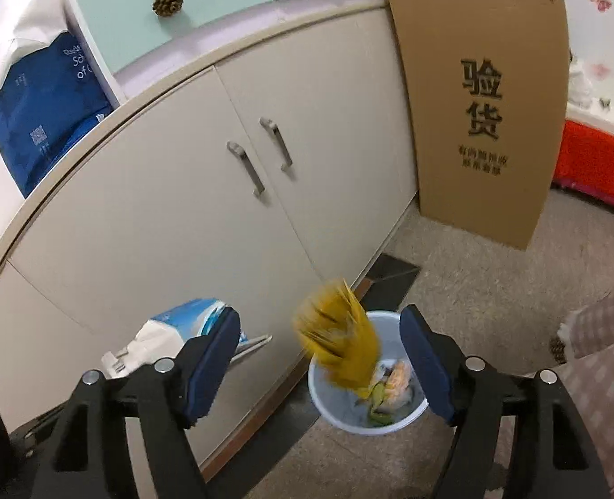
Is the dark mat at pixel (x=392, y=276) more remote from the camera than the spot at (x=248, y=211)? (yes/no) Yes
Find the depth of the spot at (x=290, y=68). 0.390 m
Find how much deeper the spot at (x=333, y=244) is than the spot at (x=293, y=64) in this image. 0.270 m
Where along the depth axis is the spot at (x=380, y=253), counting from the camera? 0.939 m
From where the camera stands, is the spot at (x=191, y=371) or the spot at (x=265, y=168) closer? The spot at (x=191, y=371)
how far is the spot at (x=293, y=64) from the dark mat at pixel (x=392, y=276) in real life 0.696 m
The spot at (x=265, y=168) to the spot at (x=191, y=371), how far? 0.405 m
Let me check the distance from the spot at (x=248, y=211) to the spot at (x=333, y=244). 0.272 m
